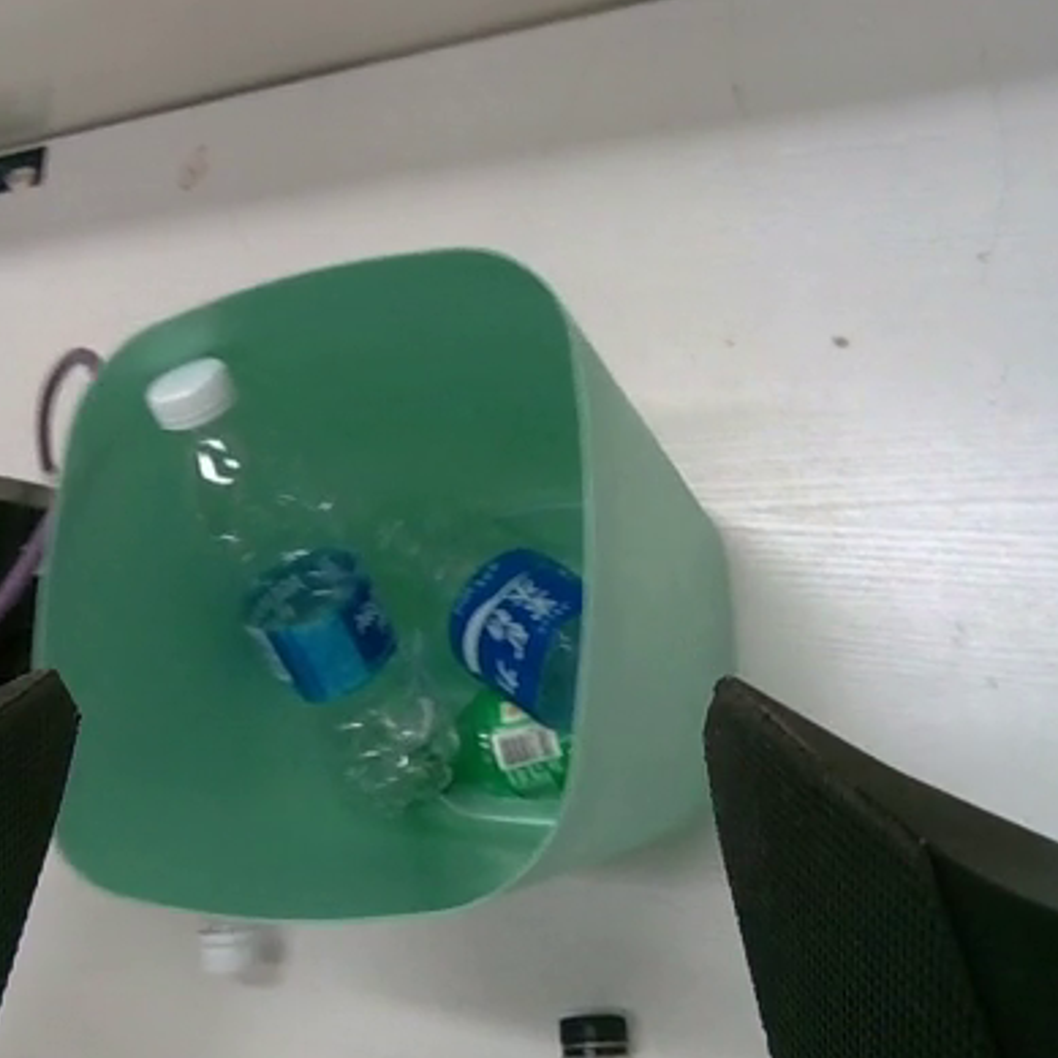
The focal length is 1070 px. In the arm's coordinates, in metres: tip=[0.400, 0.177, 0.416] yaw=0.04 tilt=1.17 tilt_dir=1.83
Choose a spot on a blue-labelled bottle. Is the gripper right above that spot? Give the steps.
Blue-labelled bottle: pixel (311, 613)
Spot straight below the gripper: (815, 783)
Error right in the picture ≈ -0.171 m
Error up in the picture ≈ 0.067 m
Picture right, in the arm's axes = (cos(yaw), sin(yaw)) = (cos(0.04), sin(0.04)) = (0.999, 0.040)
Picture up, in the arm's axes = (-sin(yaw), cos(yaw)) = (-0.040, 0.999)
Move = error right * picture right + error up * picture up = -0.171 * (0.999, 0.040) + 0.067 * (-0.040, 0.999) = (-0.174, 0.060) m
Goal = tip + move = (0.400, 0.177) + (-0.174, 0.060) = (0.226, 0.237) m
Length of the move = sqrt((-0.174)^2 + 0.060^2) = 0.184 m
Lined up (within 0.02 m)? 0.184 >= 0.02, so no
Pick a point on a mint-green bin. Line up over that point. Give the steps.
Mint-green bin: pixel (433, 376)
Spot straight below the gripper: (815, 783)
Error right in the picture ≈ -0.108 m
Error up in the picture ≈ 0.154 m
Picture right, in the arm's axes = (cos(yaw), sin(yaw)) = (cos(0.04), sin(0.04)) = (0.999, 0.040)
Picture up, in the arm's axes = (-sin(yaw), cos(yaw)) = (-0.040, 0.999)
Move = error right * picture right + error up * picture up = -0.108 * (0.999, 0.040) + 0.154 * (-0.040, 0.999) = (-0.114, 0.150) m
Goal = tip + move = (0.400, 0.177) + (-0.114, 0.150) = (0.286, 0.327) m
Length of the move = sqrt((-0.114)^2 + 0.150^2) = 0.188 m
Lined up already (within 0.02 m)? 0.188 >= 0.02, so no
